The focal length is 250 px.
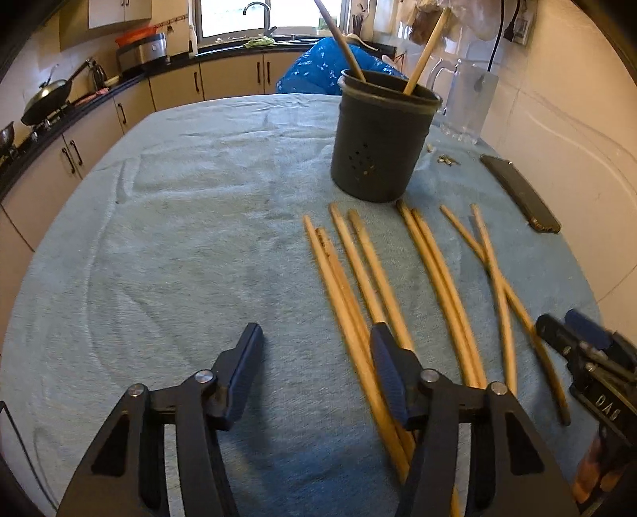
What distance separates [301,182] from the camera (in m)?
0.211

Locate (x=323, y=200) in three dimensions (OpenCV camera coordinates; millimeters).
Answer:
(5, -54, 198)

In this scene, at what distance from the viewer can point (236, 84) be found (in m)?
1.028

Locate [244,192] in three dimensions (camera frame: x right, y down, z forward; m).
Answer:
(-0.063, -0.063, 0.199)

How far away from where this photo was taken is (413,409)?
0.214 feet

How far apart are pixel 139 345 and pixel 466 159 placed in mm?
423

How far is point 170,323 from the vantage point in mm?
126

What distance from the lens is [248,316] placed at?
0.135m

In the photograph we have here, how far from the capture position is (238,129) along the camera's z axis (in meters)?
0.281

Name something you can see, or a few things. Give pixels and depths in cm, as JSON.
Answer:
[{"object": "blue towel", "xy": [178, 239], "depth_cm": 16.5}, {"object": "dark perforated holder", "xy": [377, 151], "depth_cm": 16.4}]

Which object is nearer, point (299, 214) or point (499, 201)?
point (299, 214)

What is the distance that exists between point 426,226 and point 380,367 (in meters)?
0.127

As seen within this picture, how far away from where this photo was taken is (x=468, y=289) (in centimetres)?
15.6

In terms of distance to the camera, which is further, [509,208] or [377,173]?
[509,208]

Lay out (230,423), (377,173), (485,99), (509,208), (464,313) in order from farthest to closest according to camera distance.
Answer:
(485,99), (509,208), (377,173), (464,313), (230,423)

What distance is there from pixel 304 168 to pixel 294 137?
75 millimetres

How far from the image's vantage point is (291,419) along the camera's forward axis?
0.103m

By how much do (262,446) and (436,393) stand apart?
0.085 m
